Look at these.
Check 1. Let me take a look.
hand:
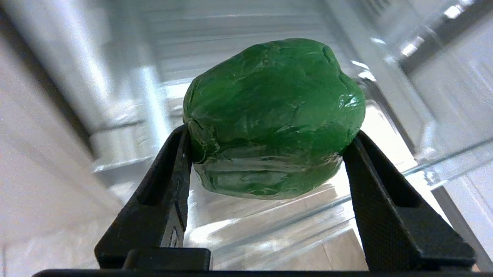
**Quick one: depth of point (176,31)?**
40.6 centimeters.

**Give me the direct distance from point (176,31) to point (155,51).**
4.7 centimeters.

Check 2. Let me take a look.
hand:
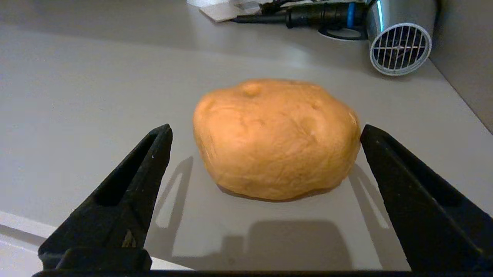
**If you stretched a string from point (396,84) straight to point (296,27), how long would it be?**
18.5 centimeters.

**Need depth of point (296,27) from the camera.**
38.8 centimeters.

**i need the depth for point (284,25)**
39.8 centimeters.

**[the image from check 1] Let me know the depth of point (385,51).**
45.7 centimeters.

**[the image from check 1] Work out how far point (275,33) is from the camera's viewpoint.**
45.5 centimeters.

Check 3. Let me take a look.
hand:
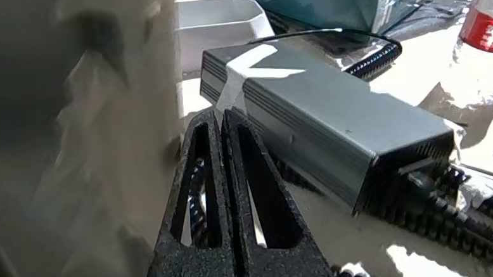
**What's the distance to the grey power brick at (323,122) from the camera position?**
32.3 centimeters.

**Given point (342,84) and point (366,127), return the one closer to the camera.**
Point (366,127).

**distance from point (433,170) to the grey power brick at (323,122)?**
9.2 centimeters.

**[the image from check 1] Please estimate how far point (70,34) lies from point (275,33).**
31.7 centimeters.

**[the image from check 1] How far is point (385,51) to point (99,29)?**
46.9 centimeters.

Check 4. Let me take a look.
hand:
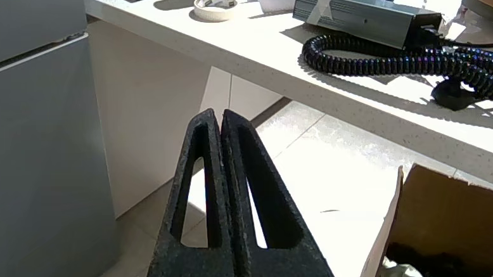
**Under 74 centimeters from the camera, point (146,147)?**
No.

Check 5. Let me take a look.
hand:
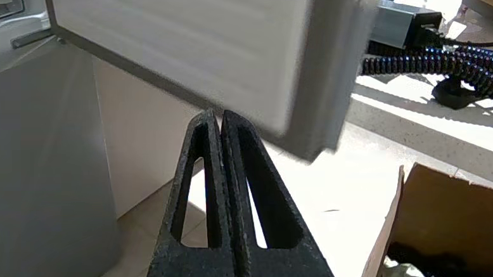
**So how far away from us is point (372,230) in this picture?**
133.4 centimeters.

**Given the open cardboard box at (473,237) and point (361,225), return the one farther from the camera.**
Point (361,225).

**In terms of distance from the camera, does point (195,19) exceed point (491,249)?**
No.

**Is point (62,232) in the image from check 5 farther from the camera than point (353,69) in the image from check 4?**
Yes.

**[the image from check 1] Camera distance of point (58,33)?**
27.1 centimeters.

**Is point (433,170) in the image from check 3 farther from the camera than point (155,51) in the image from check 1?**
No.

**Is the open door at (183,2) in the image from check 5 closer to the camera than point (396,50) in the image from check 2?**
No.

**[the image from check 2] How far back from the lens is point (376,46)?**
27.7 centimeters.

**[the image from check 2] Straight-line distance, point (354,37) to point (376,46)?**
8.8 centimeters.

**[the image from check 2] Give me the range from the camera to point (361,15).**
33.7 centimeters.

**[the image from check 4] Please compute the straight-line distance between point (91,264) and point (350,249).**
75.5 centimeters.

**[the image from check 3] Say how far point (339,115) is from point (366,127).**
2.2 centimeters.

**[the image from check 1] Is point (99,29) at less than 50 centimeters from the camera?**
Yes.

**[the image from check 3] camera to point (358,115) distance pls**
33.7 centimeters.

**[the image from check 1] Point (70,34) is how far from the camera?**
28.1 centimeters.

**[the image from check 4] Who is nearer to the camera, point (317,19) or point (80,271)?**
Point (317,19).

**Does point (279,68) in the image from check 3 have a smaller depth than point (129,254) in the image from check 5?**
Yes.

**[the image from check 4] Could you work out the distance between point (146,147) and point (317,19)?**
66.1 centimeters.

